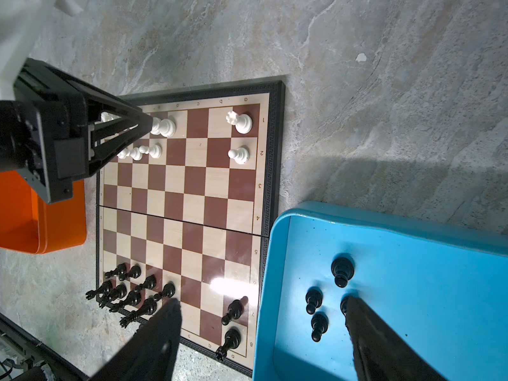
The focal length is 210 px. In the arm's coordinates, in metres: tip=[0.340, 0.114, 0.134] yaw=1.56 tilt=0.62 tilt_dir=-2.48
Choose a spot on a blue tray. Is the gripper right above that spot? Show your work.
Blue tray: at (444, 264)
Where the gripper would land: (312, 244)
Offset right in the picture ≈ 0.101 m
Offset up in the picture ≈ -0.005 m
Picture right, in the arm's axes = (cos(yaw), sin(yaw)) = (cos(1.56), sin(1.56)) = (0.011, 1.000)
Picture up, in the arm's axes = (-sin(yaw), cos(yaw)) = (-1.000, 0.011)
Move = offset right * picture right + offset up * picture up = 0.101 * (0.011, 1.000) + (-0.005) * (-1.000, 0.011) = (0.006, 0.101) m
Goal = tip + move = (0.340, 0.114) + (0.006, 0.101) = (0.346, 0.215) m
Distance to move = sqrt(0.006^2 + 0.101^2) = 0.101 m
Lined up (within 0.02 m)? 0.101 >= 0.02, so no
